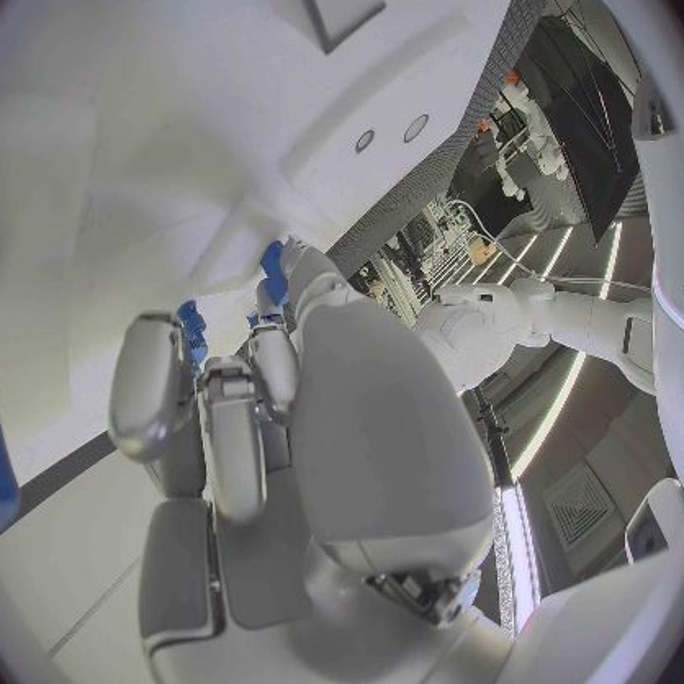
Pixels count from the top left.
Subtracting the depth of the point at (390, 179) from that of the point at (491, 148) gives 1243 millimetres.
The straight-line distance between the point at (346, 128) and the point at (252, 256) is 84 millimetres.
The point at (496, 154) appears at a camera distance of 1438 millimetres.
